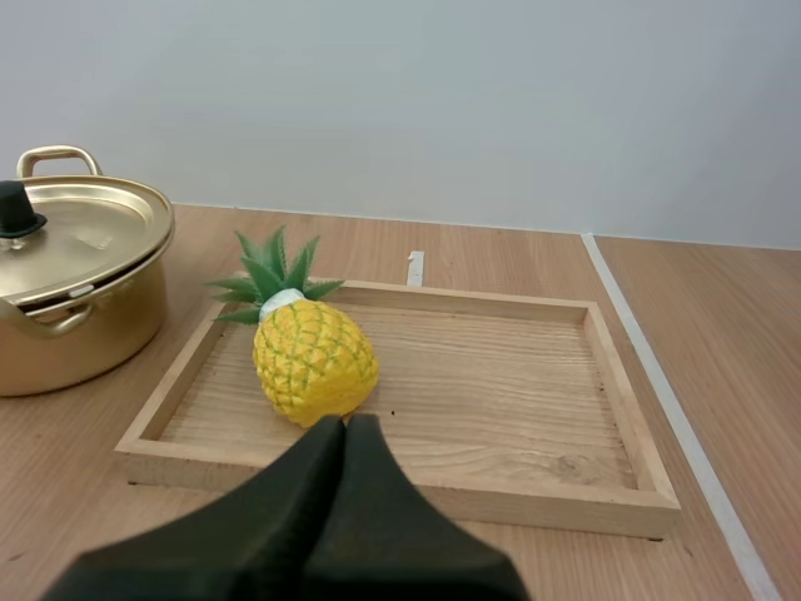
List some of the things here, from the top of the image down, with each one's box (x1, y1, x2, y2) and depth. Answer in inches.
1. gold metal pot: [0, 146, 174, 396]; 9.6 in
2. yellow toy pineapple: [209, 227, 379, 427]; 9.0 in
3. wooden tray: [116, 282, 680, 538]; 11.0 in

